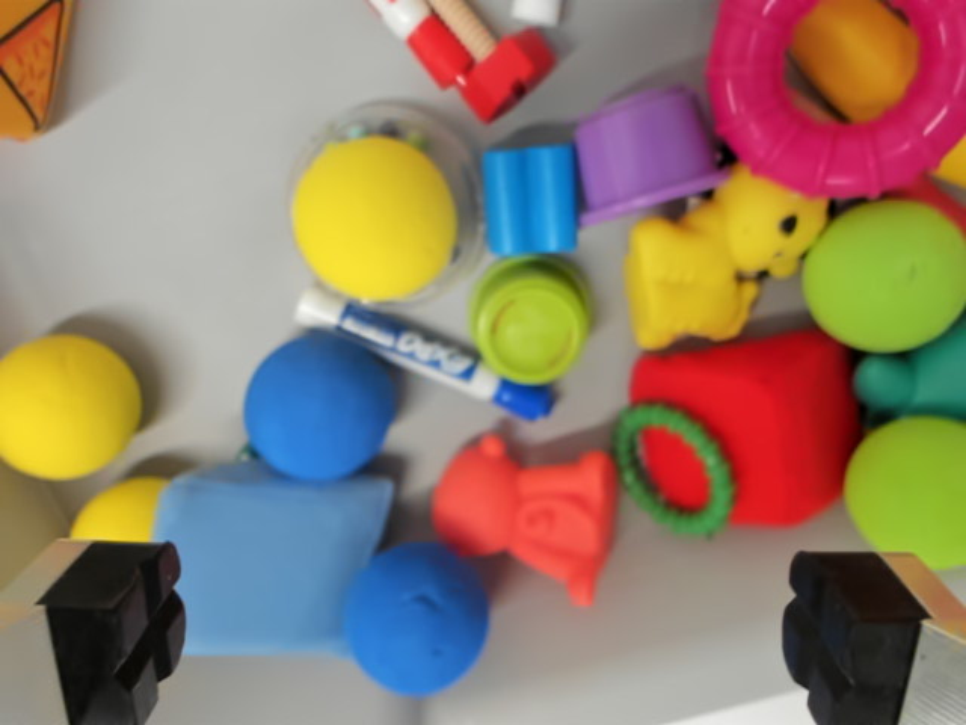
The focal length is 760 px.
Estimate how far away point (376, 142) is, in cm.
28.7
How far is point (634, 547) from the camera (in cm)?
36.8
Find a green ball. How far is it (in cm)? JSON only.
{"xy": [886, 265], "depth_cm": 28.3}
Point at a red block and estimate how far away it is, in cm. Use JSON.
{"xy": [773, 396], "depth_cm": 30.1}
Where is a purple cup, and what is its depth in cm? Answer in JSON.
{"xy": [645, 147], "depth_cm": 27.8}
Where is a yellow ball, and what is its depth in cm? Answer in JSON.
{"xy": [68, 391], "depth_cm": 31.1}
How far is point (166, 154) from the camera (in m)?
0.328
